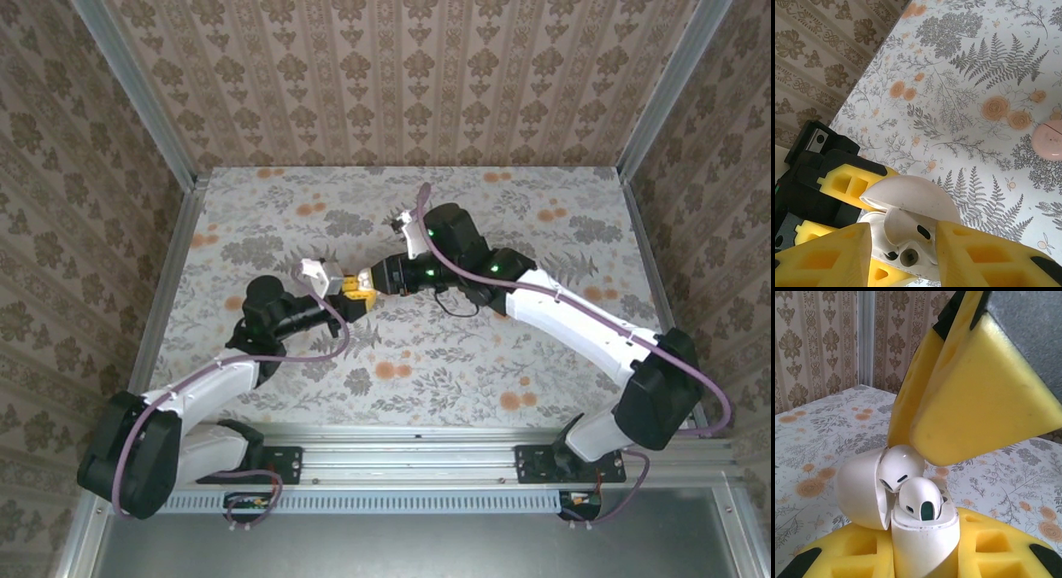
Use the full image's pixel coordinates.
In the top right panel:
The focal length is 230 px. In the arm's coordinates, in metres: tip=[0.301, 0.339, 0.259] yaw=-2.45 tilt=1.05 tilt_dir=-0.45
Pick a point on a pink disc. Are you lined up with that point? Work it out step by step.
Pink disc: at (1055, 139)
Where the gripper would land if lowered straight down: (908, 232)
Error right in the picture ≈ 0.063 m
Error up in the picture ≈ 0.111 m
Picture right, in the arm's axes = (cos(yaw), sin(yaw)) = (cos(-2.45), sin(-2.45)) = (-0.770, -0.638)
Picture up, in the arm's axes = (-sin(yaw), cos(yaw)) = (0.638, -0.770)
Move = error right × picture right + error up × picture up = 0.063 × (-0.770, -0.638) + 0.111 × (0.638, -0.770) = (0.022, -0.126) m
Target = tip + move = (0.301, 0.339) + (0.022, -0.126) = (0.323, 0.213) m
Length of the move = √(0.022² + (-0.126)²) = 0.128 m
Lined up (within 0.02 m)? 0.128 ≥ 0.02, so no
